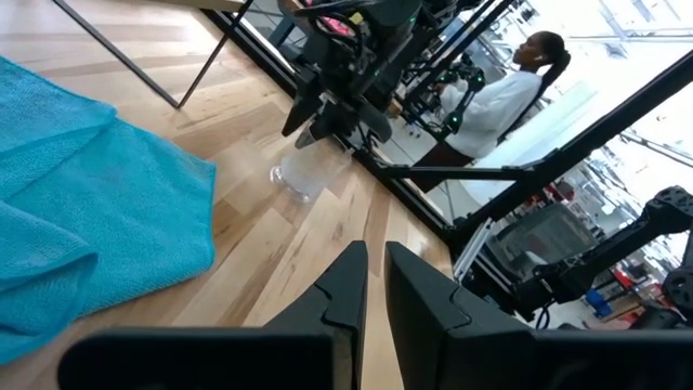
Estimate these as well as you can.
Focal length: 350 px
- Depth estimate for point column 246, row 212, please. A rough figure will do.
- Looks like 15 inches.
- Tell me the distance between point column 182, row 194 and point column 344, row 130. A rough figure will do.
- It's about 9 inches.
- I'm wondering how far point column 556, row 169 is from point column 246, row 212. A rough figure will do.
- approx 23 inches
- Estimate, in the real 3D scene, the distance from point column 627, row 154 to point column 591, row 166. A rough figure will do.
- Just about 14 inches.
